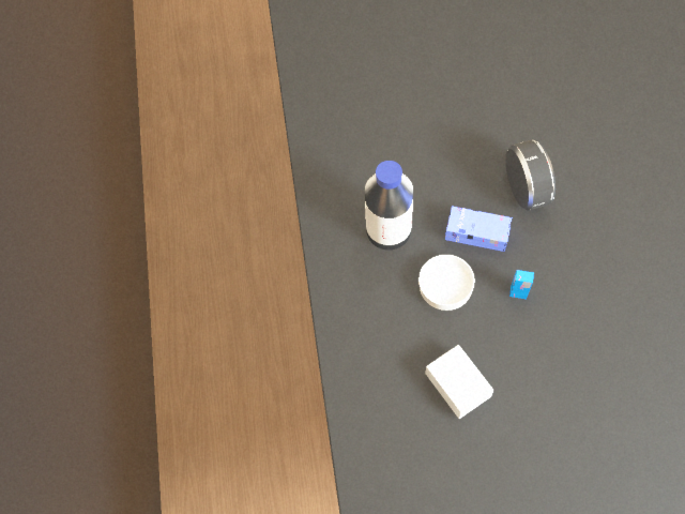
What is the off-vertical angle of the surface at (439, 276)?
Roughly 90°
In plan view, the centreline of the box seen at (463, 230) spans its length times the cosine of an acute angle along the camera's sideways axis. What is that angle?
Roughly 14°
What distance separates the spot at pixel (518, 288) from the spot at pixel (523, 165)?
Roughly 15.0cm
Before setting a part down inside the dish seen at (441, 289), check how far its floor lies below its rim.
Roughly 1.5cm
